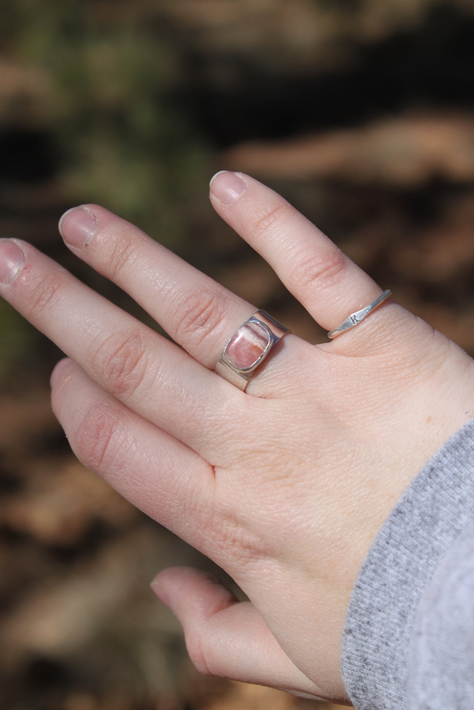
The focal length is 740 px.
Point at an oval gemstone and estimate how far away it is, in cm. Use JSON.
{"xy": [247, 345], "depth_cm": 19.2}
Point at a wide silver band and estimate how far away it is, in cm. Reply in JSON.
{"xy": [248, 372], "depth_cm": 19.2}
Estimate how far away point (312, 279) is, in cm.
19.8
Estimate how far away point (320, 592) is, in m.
0.182
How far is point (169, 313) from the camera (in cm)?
20.4
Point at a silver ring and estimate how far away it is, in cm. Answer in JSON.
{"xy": [249, 348], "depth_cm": 19.2}
